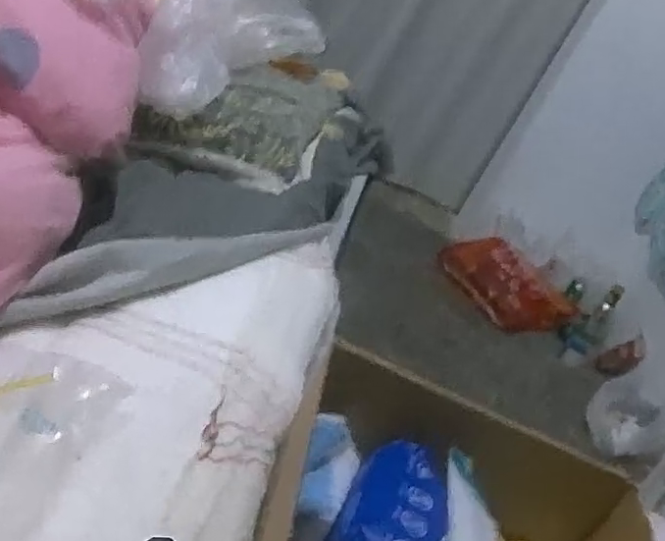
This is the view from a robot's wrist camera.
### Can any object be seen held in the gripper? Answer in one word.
No

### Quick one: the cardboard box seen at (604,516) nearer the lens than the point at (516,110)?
yes

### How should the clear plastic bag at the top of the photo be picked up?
Gently pinch a loose fold

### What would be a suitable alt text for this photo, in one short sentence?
A cluttered room with piled fabrics, plastic bags and an open box.

